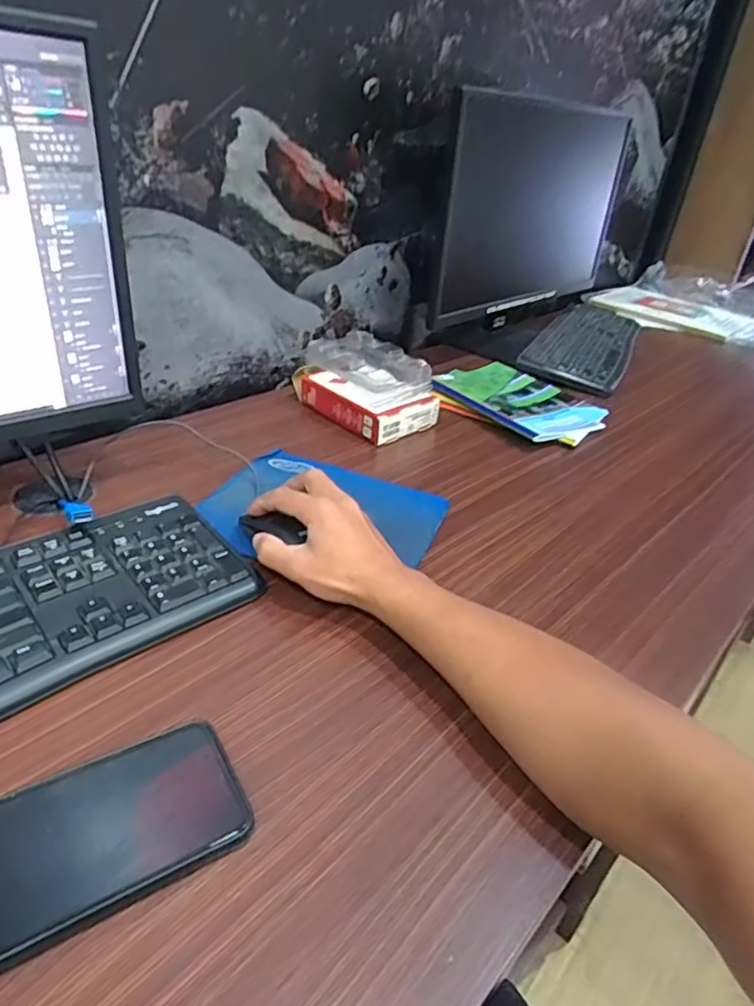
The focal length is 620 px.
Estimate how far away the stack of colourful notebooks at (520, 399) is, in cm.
83.7
